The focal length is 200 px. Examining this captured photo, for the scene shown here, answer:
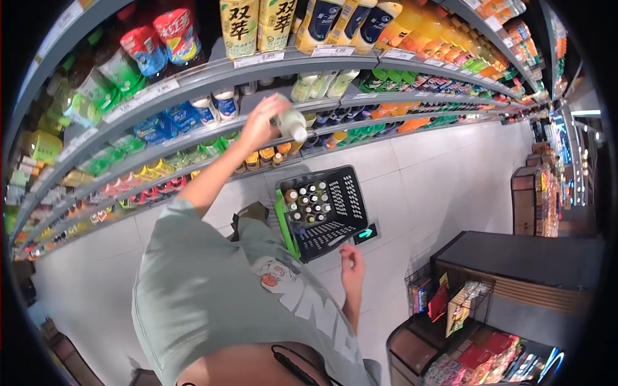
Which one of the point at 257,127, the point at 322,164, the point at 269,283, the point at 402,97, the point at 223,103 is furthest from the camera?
the point at 322,164

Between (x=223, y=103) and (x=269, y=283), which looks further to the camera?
(x=223, y=103)

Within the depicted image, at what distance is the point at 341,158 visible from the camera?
5.082ft

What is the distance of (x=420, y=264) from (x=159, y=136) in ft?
7.59

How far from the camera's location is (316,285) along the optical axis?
377 millimetres

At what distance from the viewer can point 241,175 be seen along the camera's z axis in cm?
128.7

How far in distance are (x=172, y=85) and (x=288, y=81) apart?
0.44m

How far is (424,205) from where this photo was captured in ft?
6.15

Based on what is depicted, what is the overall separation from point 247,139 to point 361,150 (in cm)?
130.5

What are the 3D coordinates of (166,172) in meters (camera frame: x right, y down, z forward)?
(-0.685, -0.099, 0.782)

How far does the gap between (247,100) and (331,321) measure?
660 millimetres

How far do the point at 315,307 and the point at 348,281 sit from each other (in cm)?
17.8

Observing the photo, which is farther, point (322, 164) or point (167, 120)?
point (322, 164)

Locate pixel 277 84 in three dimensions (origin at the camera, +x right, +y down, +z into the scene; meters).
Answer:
(-0.109, -0.381, 0.618)

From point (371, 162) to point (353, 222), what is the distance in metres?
0.68

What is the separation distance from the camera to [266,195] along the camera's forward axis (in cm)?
144.7

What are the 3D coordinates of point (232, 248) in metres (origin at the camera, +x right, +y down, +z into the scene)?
(-0.129, 0.096, 0.315)

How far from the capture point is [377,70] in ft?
1.84

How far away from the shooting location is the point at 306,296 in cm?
31.0

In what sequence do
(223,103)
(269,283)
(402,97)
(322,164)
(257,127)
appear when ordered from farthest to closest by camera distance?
(322,164), (402,97), (223,103), (257,127), (269,283)

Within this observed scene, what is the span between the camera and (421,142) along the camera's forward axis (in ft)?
5.93

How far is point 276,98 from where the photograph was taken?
1.507ft
